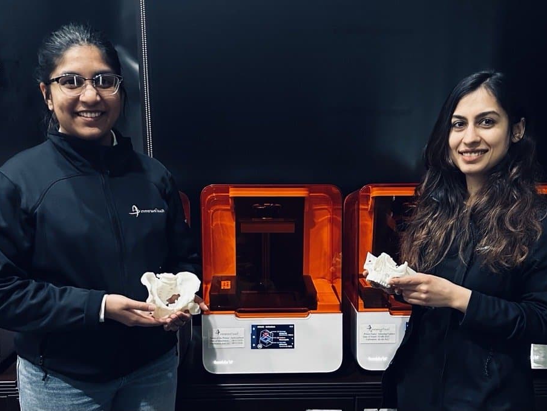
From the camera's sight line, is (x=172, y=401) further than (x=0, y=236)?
Yes

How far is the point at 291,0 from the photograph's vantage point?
1.66 m

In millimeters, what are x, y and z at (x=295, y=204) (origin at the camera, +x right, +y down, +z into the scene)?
(65, -3, 1481)

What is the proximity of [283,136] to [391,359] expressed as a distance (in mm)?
792

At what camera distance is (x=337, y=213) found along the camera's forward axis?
1.53 meters

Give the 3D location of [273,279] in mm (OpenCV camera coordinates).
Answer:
(-1, 220, 1509)

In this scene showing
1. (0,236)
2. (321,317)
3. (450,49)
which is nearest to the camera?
(0,236)

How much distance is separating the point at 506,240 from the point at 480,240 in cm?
5

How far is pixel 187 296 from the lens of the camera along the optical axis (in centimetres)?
110

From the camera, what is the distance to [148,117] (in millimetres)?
1703

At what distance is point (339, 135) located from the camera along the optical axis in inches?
67.7

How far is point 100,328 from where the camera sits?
1064 mm

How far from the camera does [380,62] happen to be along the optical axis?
5.57ft

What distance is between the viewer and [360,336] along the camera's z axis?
55.3 inches

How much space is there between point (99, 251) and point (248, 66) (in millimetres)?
898

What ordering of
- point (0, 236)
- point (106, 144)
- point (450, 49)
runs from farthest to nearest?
point (450, 49)
point (106, 144)
point (0, 236)

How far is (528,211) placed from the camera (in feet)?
3.38

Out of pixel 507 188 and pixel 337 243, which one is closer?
pixel 507 188

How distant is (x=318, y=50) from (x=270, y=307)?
2.82 ft

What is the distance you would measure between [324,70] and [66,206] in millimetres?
998

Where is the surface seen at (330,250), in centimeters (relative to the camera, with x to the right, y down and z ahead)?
(18, 14, 155)

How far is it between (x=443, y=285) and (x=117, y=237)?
68 cm

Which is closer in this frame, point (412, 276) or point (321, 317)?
point (412, 276)
